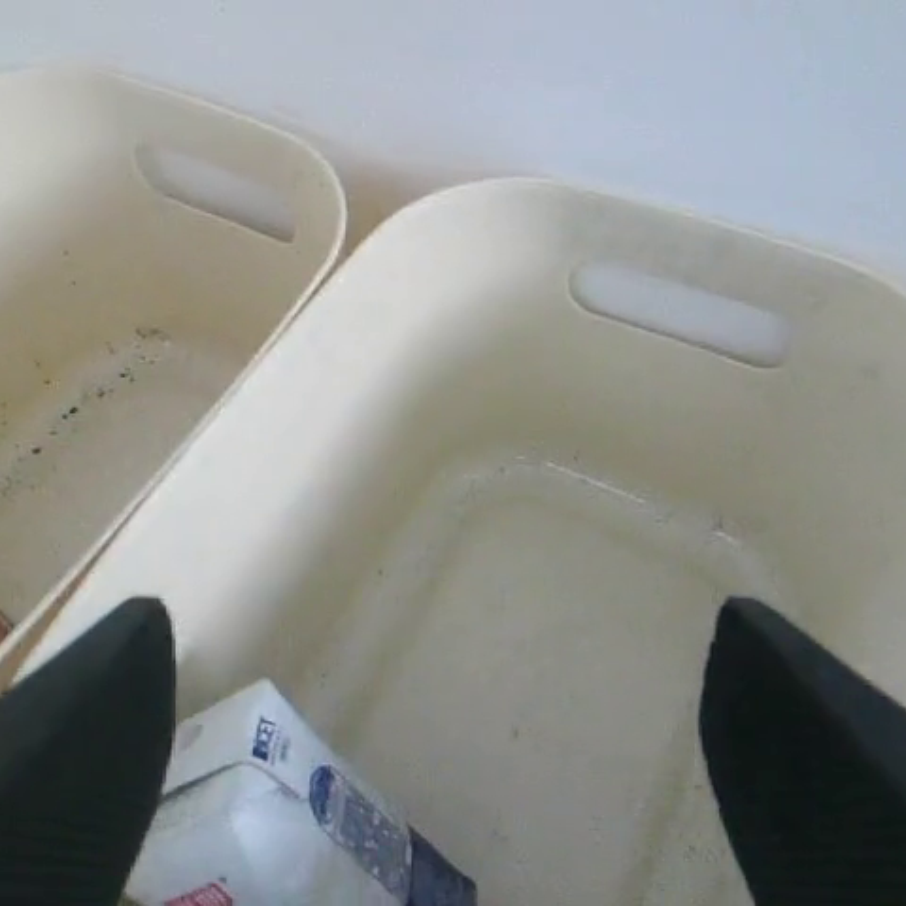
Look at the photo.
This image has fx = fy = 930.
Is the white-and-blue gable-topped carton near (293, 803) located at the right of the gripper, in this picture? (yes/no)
no
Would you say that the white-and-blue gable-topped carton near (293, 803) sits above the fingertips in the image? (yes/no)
no
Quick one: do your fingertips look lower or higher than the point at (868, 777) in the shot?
higher
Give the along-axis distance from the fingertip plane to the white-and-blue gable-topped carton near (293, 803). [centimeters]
8.4 cm
